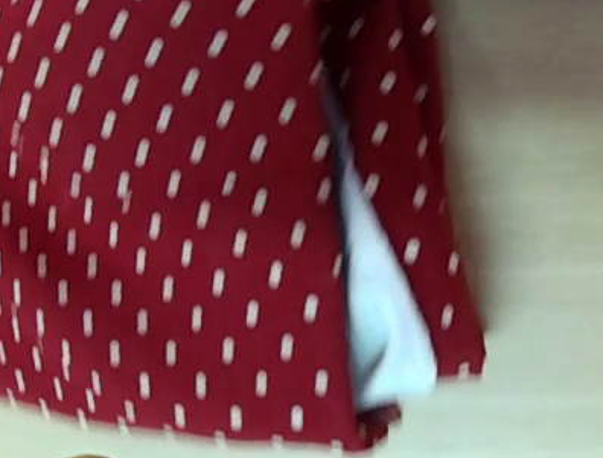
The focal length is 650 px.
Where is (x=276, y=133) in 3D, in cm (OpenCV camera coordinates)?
(-0.6, -2.4, 15.8)

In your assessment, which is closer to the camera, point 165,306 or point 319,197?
point 319,197

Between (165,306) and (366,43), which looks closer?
(366,43)

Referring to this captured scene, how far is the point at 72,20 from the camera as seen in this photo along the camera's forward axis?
16.8cm

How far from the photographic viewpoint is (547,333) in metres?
0.166

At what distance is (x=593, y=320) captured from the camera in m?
0.161

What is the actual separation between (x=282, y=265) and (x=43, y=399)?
110 mm

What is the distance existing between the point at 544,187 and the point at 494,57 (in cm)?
3.8

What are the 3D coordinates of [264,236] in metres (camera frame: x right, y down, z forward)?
(-0.009, 0.002, 0.163)

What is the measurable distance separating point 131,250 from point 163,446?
8.1cm

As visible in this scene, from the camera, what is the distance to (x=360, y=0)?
6.03 inches

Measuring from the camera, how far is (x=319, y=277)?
159mm

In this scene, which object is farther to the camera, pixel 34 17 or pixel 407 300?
pixel 34 17

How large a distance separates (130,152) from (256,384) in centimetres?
7.1

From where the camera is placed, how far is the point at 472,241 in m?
0.170

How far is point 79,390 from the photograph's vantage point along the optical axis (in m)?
0.193

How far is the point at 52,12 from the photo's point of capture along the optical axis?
170 millimetres

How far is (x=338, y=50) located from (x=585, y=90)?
0.066 metres

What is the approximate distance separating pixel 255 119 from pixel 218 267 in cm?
4.0

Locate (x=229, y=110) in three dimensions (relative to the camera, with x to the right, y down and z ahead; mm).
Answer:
(-19, -30, 161)

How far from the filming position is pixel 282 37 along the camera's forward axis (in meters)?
0.153
